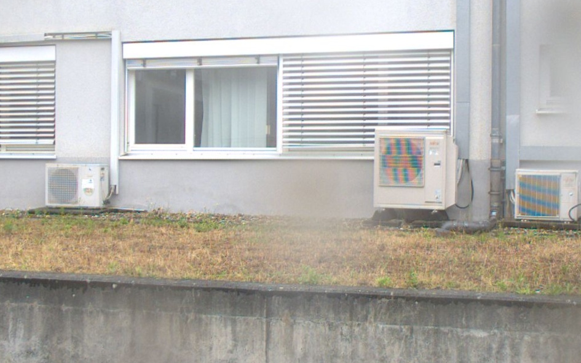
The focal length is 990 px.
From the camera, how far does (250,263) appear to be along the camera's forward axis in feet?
25.0

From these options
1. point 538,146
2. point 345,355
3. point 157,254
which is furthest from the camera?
point 538,146

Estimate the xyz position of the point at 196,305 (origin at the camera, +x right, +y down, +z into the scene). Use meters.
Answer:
(-0.62, 0.78, 6.59)

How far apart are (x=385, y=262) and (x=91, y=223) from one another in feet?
16.4

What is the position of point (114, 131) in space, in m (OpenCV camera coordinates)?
(-2.26, -0.61, 12.77)

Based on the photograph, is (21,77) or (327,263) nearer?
(327,263)

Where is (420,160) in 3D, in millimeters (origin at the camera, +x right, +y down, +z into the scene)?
(1466, -232, 11231)

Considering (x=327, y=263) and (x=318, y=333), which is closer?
(x=318, y=333)

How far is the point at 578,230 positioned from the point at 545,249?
74.8 inches

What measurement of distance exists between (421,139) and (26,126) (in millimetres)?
7532

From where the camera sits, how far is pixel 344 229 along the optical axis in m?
10.9

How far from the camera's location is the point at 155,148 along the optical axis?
12.8 meters

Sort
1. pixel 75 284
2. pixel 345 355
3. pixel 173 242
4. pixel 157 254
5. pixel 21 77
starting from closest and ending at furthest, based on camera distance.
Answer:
1. pixel 345 355
2. pixel 75 284
3. pixel 157 254
4. pixel 173 242
5. pixel 21 77

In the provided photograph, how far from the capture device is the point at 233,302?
6513mm

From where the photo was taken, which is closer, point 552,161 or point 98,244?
point 98,244

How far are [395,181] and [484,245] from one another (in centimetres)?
222

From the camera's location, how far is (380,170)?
1134 centimetres

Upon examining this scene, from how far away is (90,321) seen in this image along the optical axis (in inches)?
269

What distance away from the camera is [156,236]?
33.2ft

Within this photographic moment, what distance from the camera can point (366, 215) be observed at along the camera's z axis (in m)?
11.8

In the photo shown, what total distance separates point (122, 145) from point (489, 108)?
4.69 m

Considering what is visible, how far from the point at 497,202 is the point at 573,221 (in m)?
0.91

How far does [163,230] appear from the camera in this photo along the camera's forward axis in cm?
1075
